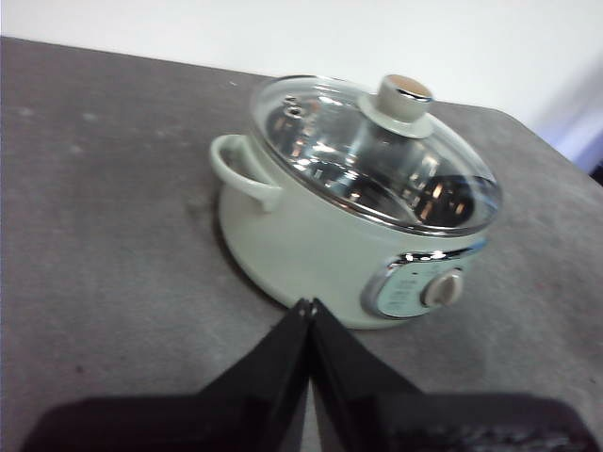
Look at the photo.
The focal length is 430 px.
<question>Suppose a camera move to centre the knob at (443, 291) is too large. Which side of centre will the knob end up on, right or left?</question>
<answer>left</answer>
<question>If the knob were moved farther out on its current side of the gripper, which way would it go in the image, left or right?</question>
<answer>right</answer>
